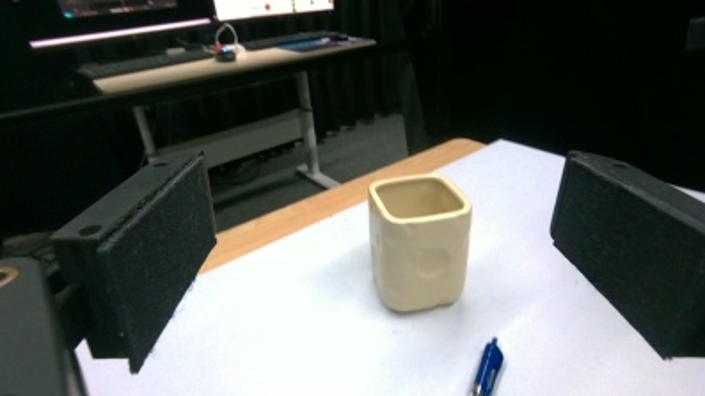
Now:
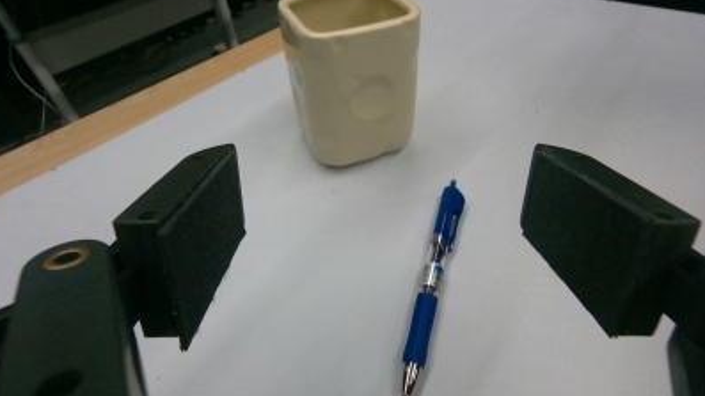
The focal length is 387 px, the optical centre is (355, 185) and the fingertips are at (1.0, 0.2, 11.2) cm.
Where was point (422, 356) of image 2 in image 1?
out of view
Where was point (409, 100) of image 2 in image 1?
[461, 267]
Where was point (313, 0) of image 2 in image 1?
[394, 186]
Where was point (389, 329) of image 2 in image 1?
out of view
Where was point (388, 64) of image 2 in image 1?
[445, 242]
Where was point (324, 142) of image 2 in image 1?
[391, 292]
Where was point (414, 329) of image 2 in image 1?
out of view
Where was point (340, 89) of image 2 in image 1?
[407, 256]
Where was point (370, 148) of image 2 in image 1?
[427, 300]
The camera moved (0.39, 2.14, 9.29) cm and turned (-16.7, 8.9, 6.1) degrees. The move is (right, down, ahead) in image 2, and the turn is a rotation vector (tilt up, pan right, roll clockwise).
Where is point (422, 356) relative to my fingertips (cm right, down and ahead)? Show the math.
Match in image 1: out of view, so can't triangulate
Depth ≈ 18.8 cm
Right of the camera = (x − centre x) × depth ÷ focal length = (422 − 355) × 18.8 ÷ 387 = 3.3 cm
Down from the camera = (y − centre y) × depth ÷ focal length = (356 − 185) × 18.8 ÷ 387 = 8.3 cm
Offset = (right, down, depth) − fingertips = (3.3, 8.3, 18.8) − (1.0, 0.2, 11.2) = (2.3, 8.1, 7.6) cm
Would closing now pinch that exact spot? no
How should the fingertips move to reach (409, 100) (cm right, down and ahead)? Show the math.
Match in image 1: (461, 267)
Lens distortion: small
Corrected for the turn = (461, 267) rotated by (16.7, -8.9, -6.1) degrees = (399, 144)
Disparity in y = 144 − 100 = 44 px
Pixels from centre = 144 − 185 = -41 px
Depth = (focal length × move down − pixels from centre × move ahead) ÷ disparity = (387 × 2.14 − (-41) × 9.29) ÷ 44 = (828.18 − (-380.89)) ÷ 44 = 1209.07 ÷ 44 = 27.5 cm
Right of the camera = (x − centre x) × depth ÷ focal length = (409 − 355) × 27.5 ÷ 387 = 3.8 cm
Down from the camera = (y − centre y) × depth ÷ focal length = (100 − 185) × 27.5 ÷ 387 = -6.0 cm
Offset = (right, down, depth) − fingertips = (3.8, -6.0, 27.5) − (1.0, 0.2, 11.2) = (2.8, -6.2, 16.3) cm
Would closing now pinch that exact spot? no
